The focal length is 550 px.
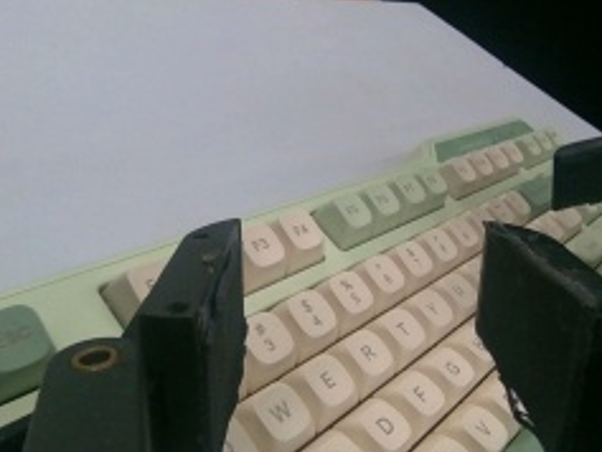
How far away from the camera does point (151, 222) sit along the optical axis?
0.716 feet

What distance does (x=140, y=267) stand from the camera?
146 mm

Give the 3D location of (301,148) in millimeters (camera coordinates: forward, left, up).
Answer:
(302, 0, 42)

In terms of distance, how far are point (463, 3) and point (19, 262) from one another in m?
1.03

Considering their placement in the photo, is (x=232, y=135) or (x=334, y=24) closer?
(x=232, y=135)

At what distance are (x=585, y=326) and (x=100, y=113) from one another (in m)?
0.24

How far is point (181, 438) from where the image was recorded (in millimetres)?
73

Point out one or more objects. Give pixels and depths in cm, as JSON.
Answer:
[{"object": "letter rows", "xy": [328, 382], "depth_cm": 15.0}]

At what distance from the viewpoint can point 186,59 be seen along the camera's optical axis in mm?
328

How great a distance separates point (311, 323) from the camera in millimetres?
159

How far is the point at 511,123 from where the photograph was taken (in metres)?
0.36

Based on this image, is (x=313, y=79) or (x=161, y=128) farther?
(x=313, y=79)

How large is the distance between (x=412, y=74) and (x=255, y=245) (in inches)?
12.72

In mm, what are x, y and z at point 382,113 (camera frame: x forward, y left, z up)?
(373, -54, 75)

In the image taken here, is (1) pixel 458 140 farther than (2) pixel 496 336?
Yes

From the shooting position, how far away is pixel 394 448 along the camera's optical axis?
0.14m

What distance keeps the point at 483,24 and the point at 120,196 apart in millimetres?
937

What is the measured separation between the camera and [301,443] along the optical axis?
13.7cm
